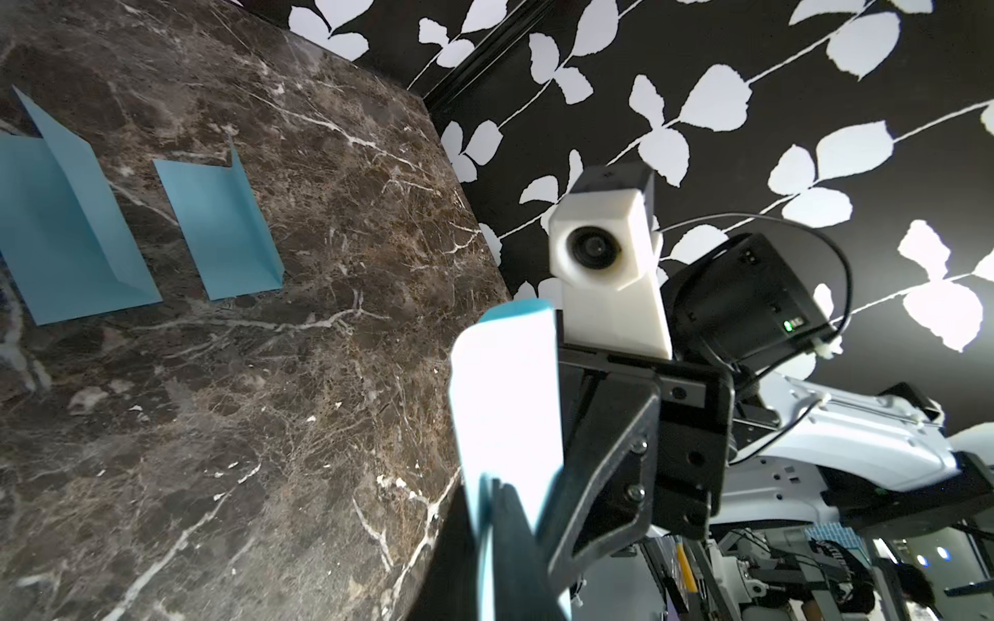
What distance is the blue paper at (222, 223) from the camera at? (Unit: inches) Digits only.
12.1

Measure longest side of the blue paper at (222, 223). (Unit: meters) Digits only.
0.119

